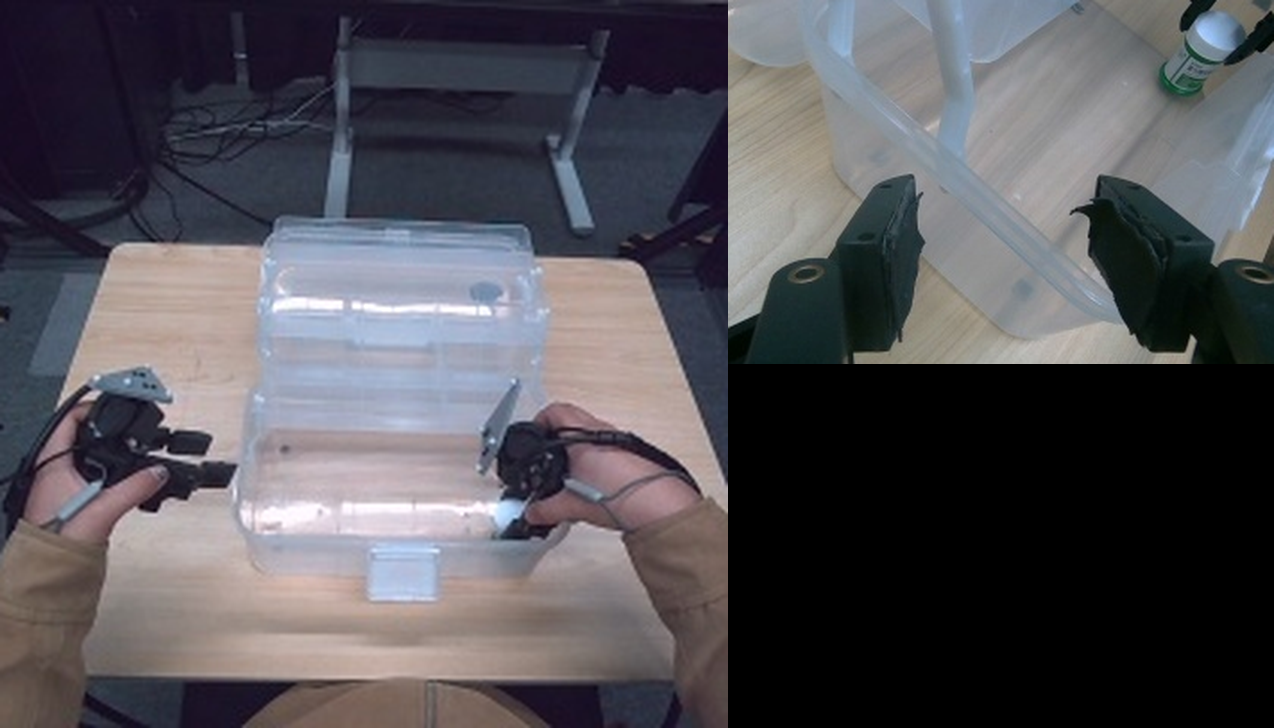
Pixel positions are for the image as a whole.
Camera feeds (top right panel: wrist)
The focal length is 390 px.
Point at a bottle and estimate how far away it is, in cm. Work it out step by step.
Location: (1200, 51)
Endpoints: (1184, 40), (1215, 66)
Span in pixels = √((1215 - 1184)² + (66 - 40)²) = 40 px
True span ≈ 3.2 cm
Depth = focal length · true span / span in pixels = 390 · 3.2 / 40 = 31.2 cm
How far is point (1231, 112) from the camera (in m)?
0.248
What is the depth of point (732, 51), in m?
0.250
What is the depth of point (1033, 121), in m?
0.291
